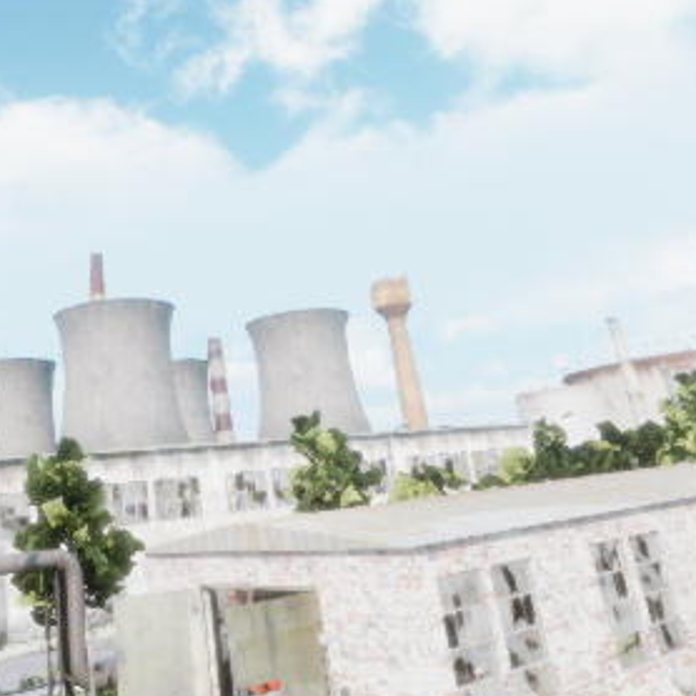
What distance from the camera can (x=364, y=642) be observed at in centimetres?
2182

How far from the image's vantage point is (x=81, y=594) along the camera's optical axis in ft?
96.5

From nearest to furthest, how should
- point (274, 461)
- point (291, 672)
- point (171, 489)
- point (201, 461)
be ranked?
point (291, 672) → point (201, 461) → point (274, 461) → point (171, 489)

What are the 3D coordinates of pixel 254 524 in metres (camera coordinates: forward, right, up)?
(24.53, -3.05, -4.89)

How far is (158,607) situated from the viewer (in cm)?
2623

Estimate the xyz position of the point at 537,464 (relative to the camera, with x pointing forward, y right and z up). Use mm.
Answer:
(53914, 10418, -6300)

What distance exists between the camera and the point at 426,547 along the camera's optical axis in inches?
833

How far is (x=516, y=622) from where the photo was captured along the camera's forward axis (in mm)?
40529

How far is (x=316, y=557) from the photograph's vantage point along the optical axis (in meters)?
23.0

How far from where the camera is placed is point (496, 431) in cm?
7940

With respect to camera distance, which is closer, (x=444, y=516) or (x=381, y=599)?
(x=381, y=599)

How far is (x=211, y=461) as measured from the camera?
5729 centimetres

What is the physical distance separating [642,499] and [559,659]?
743 centimetres

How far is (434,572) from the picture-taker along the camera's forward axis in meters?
21.2

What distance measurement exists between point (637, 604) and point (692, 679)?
12963 millimetres

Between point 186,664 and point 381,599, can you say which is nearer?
point 381,599

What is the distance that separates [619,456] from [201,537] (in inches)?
1610

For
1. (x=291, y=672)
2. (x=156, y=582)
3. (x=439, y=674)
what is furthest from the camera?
(x=156, y=582)

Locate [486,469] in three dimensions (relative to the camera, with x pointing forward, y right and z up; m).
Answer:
(77.46, 10.82, -9.67)

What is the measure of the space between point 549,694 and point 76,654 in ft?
50.5

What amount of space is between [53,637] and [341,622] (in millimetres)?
31063

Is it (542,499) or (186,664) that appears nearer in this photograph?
(186,664)

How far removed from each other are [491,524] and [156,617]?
1060cm
